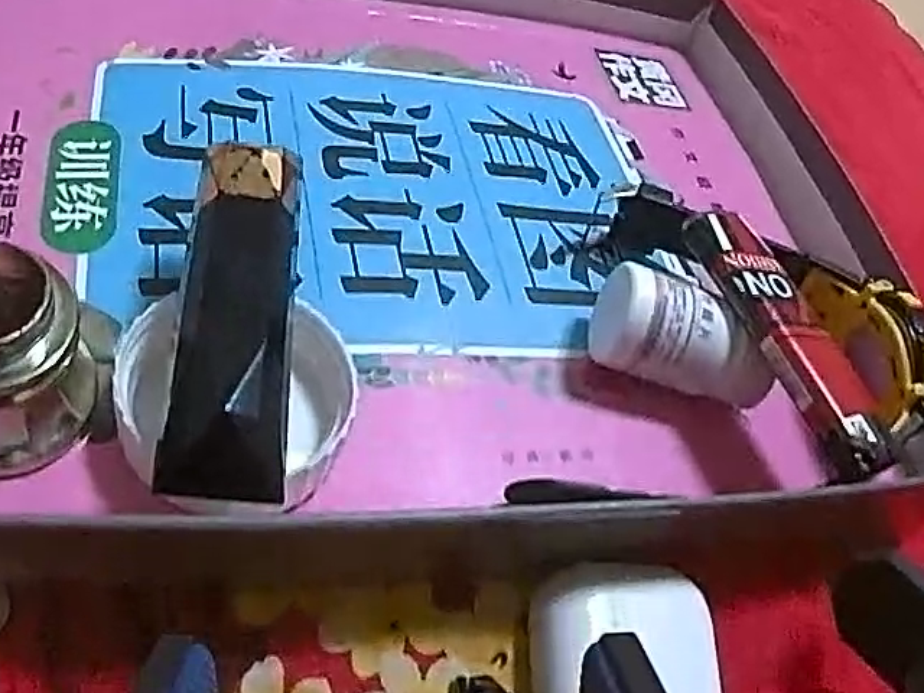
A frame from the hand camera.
Compared with 3.6 cm, is the black bottle narrower? Write 1 for yes and 0 for no. -> 1
What displacement of the black bottle at (227,355), in camera-frame left/right, up/down and forward/back, would make it coincide with the glossy pink book at (10,68)? -> left 9 cm / up 10 cm / forward 8 cm
To get the white dish at (321,413) over to the white earbud case at (670,614), would it have to go right or left in the image? -> right
in the photo, does the white earbud case at (670,614) have to go down or up to get to the black bottle? -> up
